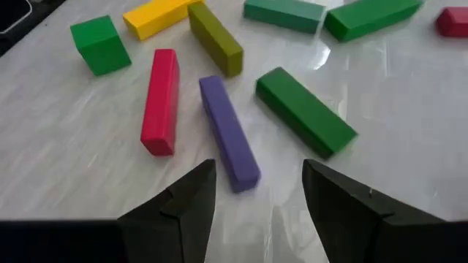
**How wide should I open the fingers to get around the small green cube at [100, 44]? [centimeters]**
3.1cm

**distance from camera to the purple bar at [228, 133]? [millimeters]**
144mm

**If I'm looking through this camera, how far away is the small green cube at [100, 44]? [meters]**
0.181m

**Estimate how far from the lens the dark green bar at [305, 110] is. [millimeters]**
162mm

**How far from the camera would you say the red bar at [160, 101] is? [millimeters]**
154mm

